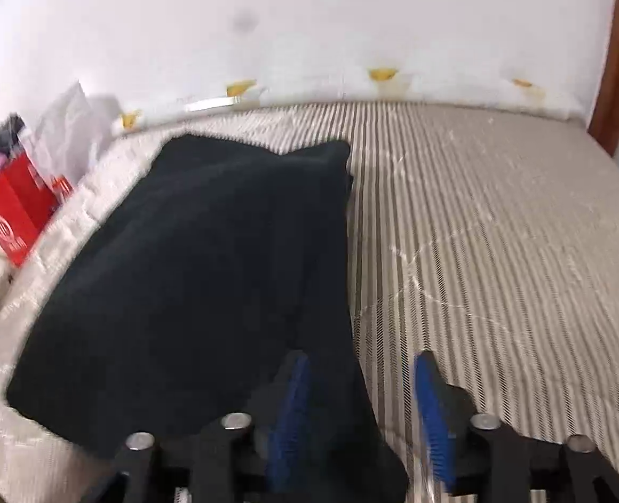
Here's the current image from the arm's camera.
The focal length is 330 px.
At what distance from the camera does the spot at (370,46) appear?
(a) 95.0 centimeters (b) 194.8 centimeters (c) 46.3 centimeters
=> c
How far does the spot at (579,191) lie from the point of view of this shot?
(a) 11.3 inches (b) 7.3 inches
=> a
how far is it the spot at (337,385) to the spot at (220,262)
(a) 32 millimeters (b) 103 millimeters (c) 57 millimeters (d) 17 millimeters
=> b
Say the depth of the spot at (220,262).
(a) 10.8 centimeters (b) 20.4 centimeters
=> b
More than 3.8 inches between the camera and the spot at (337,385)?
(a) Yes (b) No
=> a
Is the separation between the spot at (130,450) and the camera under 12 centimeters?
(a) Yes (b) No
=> a
